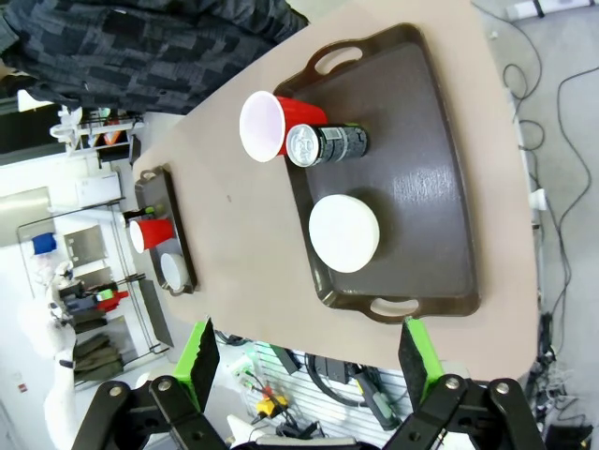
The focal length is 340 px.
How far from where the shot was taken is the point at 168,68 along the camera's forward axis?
1.895 ft

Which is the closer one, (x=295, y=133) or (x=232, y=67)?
(x=295, y=133)

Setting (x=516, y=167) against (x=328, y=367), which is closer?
(x=516, y=167)

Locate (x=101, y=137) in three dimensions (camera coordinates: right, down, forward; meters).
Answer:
(-2.268, -1.061, 3.240)

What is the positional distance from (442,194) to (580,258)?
1.047 meters

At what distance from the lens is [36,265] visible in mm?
3347

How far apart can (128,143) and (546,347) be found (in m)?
4.138

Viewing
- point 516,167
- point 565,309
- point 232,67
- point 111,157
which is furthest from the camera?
point 111,157

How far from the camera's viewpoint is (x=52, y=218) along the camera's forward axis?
355.3 cm

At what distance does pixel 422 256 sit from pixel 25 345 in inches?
186.42

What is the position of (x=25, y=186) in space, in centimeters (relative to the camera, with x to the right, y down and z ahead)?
(-360.2, -59.7, 332.0)

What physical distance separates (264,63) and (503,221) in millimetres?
484

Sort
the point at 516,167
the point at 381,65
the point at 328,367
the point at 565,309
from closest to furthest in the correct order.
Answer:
the point at 516,167
the point at 381,65
the point at 328,367
the point at 565,309

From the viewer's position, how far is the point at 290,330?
71.0 centimetres

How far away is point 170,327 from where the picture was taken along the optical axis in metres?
3.901

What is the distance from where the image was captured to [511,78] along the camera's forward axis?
1.026 m

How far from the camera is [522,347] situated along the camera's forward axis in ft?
1.237

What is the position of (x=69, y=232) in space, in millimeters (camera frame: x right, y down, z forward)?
(-3054, -4, 3702)

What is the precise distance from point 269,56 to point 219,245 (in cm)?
46.2

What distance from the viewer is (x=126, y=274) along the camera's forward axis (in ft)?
13.722

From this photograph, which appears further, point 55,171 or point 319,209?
point 55,171

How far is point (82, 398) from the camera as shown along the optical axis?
3.397m

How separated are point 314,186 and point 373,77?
204 millimetres
